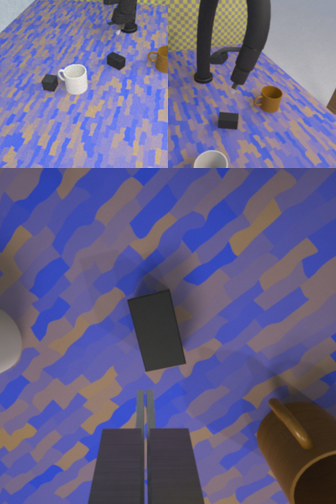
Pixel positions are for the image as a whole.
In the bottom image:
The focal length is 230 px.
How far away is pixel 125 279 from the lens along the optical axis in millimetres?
247

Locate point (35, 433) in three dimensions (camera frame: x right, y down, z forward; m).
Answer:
(-0.174, 0.128, 0.288)

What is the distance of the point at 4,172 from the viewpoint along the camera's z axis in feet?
0.729

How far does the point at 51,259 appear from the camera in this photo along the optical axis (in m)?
0.242

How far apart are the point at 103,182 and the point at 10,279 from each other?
0.481 ft

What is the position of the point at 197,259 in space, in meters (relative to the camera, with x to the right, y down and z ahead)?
(0.030, -0.080, 0.244)

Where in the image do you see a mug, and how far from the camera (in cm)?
(330, 471), 27.8 cm

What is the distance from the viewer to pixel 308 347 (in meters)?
0.265

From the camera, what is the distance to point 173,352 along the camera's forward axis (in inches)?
8.55

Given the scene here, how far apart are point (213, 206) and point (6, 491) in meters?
0.453

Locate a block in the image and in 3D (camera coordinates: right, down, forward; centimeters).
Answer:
(157, 330), at (-1.1, -0.5, 21.3)

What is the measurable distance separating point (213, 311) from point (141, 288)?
82mm

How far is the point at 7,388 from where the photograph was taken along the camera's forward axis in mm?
275

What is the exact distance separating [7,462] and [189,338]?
11.85 inches

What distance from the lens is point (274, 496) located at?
1.009 ft

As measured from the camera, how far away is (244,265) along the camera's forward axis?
246mm
